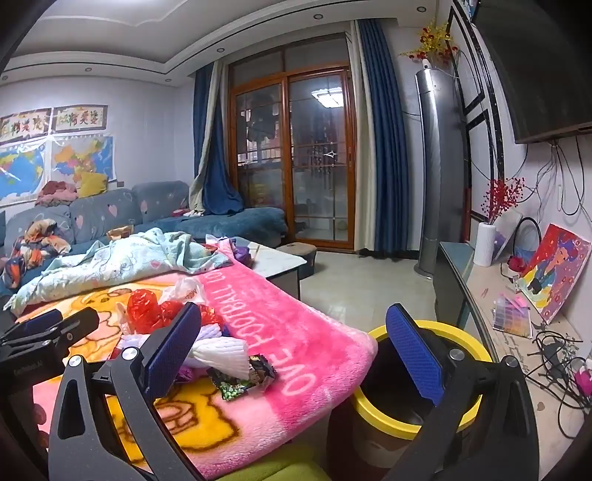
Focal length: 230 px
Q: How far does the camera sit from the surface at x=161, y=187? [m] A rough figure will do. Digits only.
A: 2.75
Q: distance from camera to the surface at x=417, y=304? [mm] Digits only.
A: 1342
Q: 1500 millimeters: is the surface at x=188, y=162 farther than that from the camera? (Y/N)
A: Y
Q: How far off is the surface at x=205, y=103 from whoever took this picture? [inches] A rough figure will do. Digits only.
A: 99
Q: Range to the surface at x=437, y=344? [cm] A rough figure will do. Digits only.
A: 8
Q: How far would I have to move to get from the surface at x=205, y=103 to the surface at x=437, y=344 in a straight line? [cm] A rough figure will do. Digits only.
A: 339
